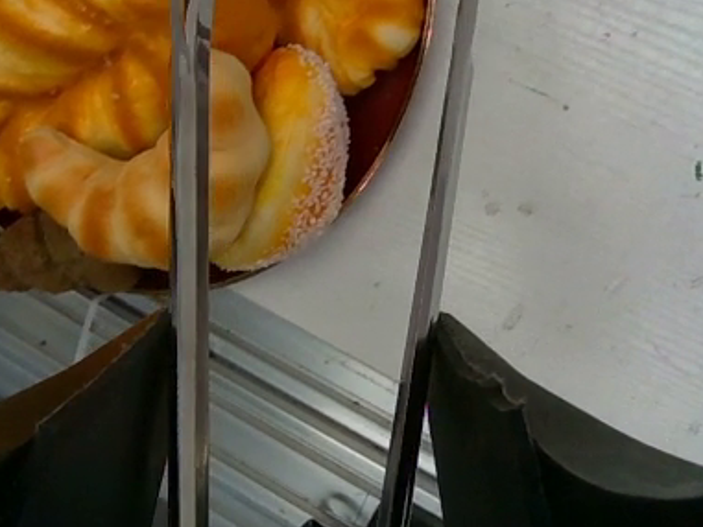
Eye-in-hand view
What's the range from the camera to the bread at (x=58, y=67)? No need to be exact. 29 cm
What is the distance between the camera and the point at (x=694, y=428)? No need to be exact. 33 cm
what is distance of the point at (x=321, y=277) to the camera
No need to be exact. 37 cm
